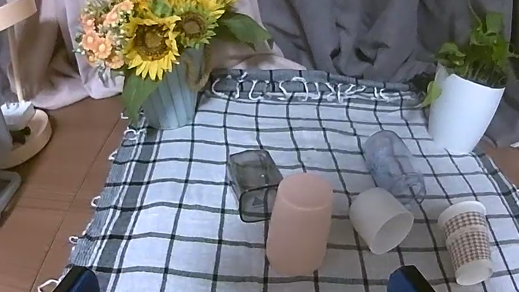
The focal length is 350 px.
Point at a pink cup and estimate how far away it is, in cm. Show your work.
Position in the image: (299, 223)
Edge pixels: (270, 219), (329, 229)
Size in pixels = √((329 - 270)² + (229 - 219)²) = 60 px
Real size ≈ 6.4 cm
Depth = focal length · real size / size in pixels = 350 · 6.4 / 60 = 37.3 cm
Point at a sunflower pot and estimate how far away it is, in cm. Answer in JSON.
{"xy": [168, 106], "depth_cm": 60.4}
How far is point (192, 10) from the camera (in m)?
0.475
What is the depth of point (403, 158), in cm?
47.4
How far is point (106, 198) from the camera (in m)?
0.493
